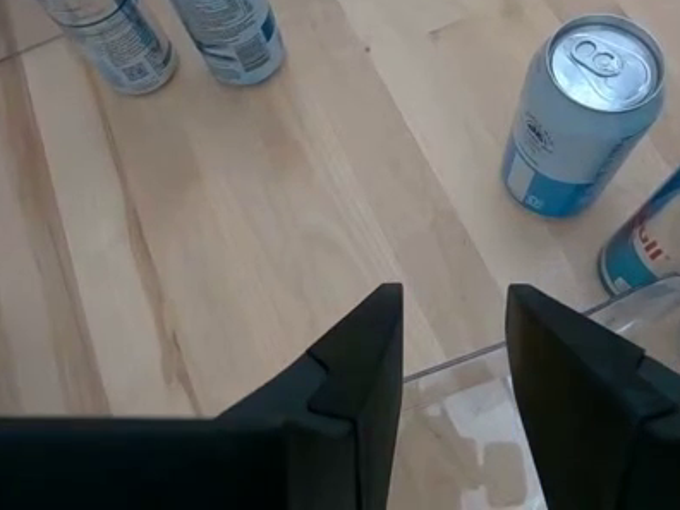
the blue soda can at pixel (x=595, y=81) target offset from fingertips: right by 75 mm; up by 20 mm; forward by 157 mm
